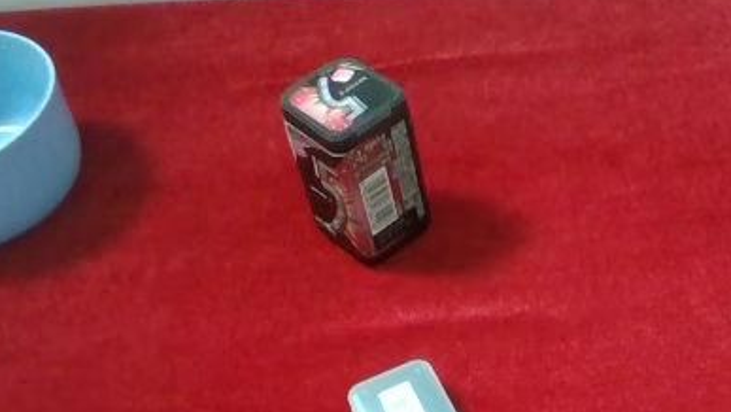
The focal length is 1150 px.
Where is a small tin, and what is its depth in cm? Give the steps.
Pixel: (346, 114)
Endpoints: (329, 65), (391, 252)
Span in the image = √((391 − 329)² + (252 − 65)²) = 197 px
True span ≈ 8.5 cm
Depth = focal length × true span / span in the image = 1150 × 8.5 / 197 = 49.6 cm
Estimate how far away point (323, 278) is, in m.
0.514
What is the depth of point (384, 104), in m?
0.468
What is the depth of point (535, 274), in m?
0.507
